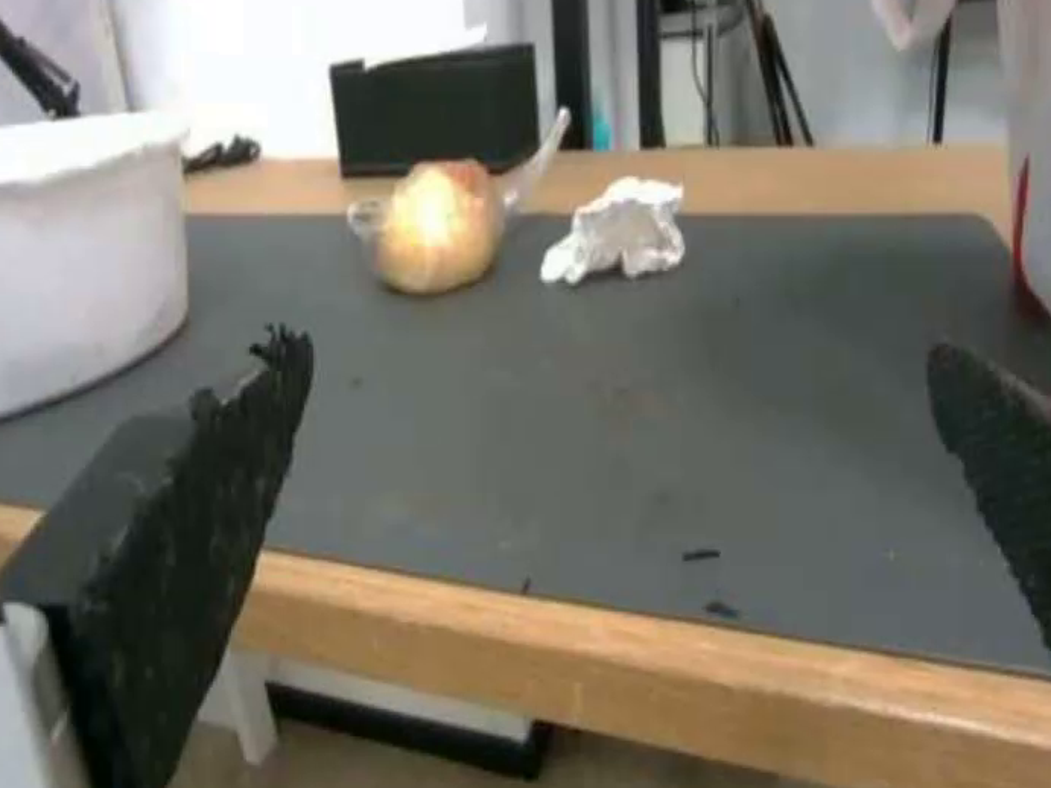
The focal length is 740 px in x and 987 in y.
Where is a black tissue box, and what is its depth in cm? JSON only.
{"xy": [450, 105], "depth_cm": 83.6}
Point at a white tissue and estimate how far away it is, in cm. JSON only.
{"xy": [622, 227], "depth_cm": 47.2}
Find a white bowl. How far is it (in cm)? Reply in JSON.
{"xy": [9, 270], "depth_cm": 34.9}
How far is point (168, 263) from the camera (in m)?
0.428
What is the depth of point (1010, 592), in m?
0.223
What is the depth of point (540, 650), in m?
0.229
